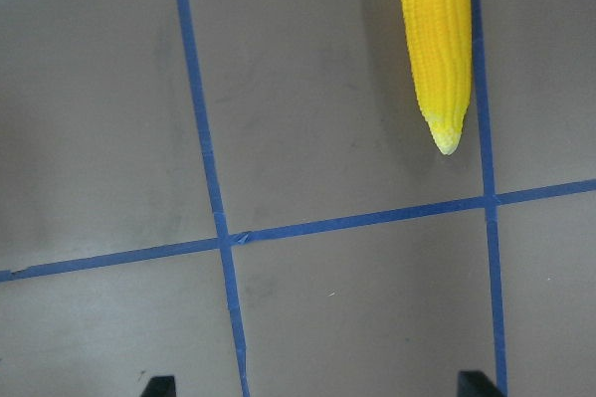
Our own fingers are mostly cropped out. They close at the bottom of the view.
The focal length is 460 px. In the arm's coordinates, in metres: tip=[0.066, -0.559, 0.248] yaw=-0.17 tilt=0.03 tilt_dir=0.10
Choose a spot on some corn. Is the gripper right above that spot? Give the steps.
Corn: at (438, 58)
Where the gripper would land: (288, 256)
Error right in the image ≈ 0.115 m
Error up in the image ≈ 0.158 m
Image right, in the arm's axes = (cos(yaw), sin(yaw)) = (cos(-0.17), sin(-0.17)) = (0.986, -0.169)
Image up, in the arm's axes = (-sin(yaw), cos(yaw)) = (0.169, 0.986)
Move = error right × image right + error up × image up = 0.115 × (0.986, -0.169) + 0.158 × (0.169, 0.986) = (0.140, 0.136) m
Target = tip + move = (0.066, -0.559) + (0.140, 0.136) = (0.206, -0.423) m
Length of the move = √(0.140² + 0.136²) = 0.195 m
Lined up (within 0.02 m)? 0.195 ≥ 0.02, so no
